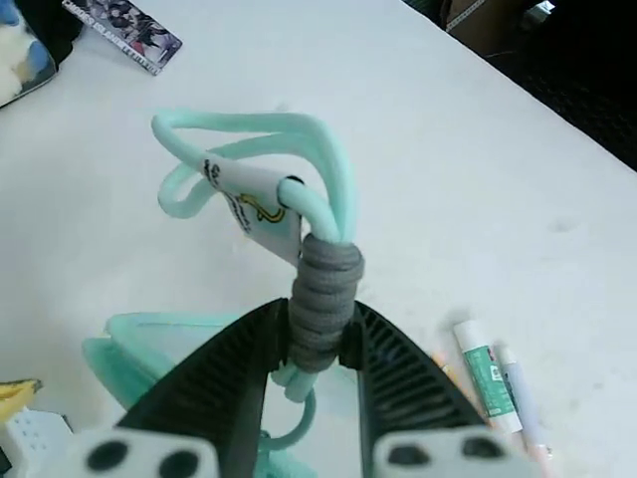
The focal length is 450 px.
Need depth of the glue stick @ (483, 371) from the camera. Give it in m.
The camera is 0.341m from the glue stick @ (483, 371).
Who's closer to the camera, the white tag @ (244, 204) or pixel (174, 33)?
The nearer one is the white tag @ (244, 204).
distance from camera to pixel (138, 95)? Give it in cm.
About 42.4cm from the camera.
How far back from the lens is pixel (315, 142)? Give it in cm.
Approximately 12.7cm.
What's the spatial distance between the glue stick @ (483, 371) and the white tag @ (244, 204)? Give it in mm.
Roughly 278mm.
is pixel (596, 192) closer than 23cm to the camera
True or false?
false
